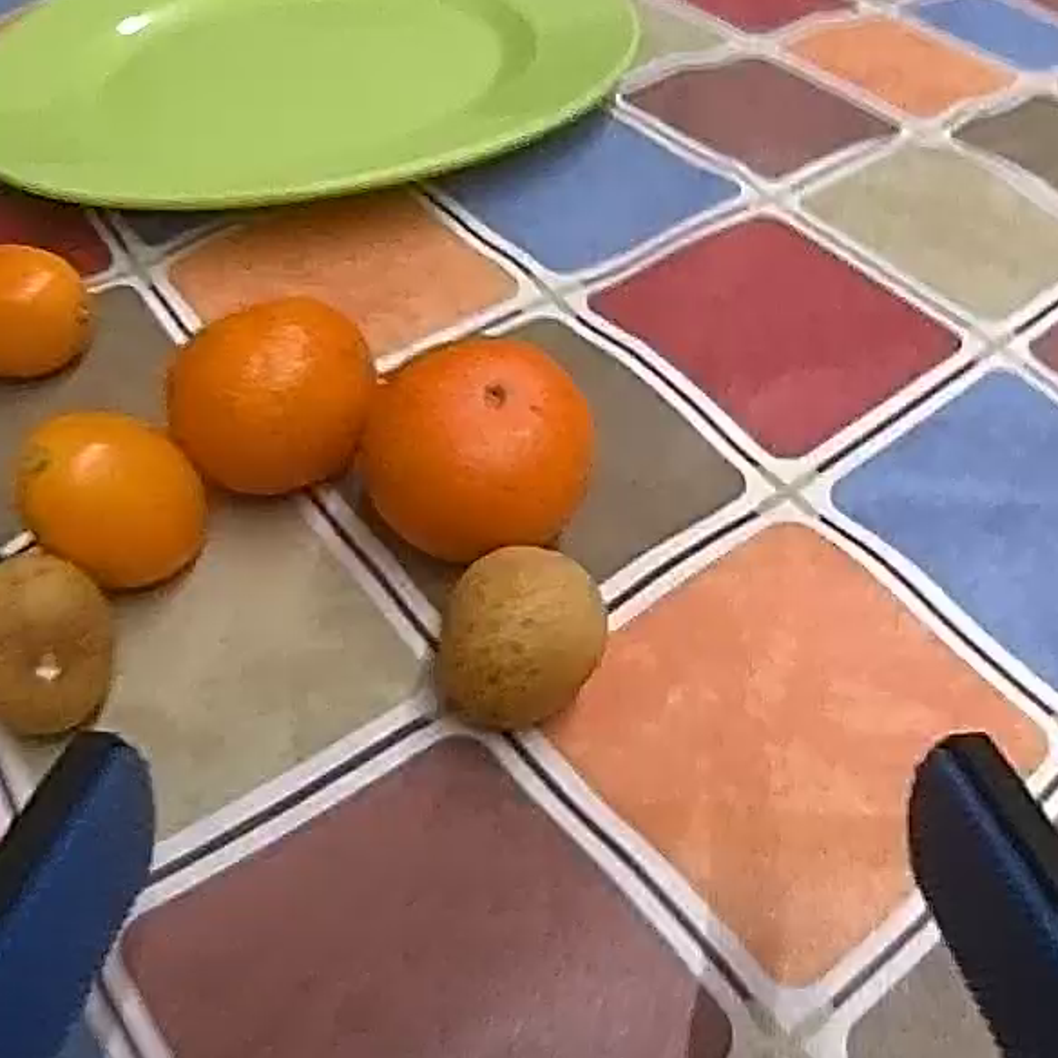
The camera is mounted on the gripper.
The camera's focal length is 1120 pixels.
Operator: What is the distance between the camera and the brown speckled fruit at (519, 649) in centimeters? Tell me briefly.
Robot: Close to 16.3 centimetres.
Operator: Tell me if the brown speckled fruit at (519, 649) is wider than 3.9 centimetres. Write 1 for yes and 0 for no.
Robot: 0
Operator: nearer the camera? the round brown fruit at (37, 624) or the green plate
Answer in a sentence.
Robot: It's the round brown fruit.
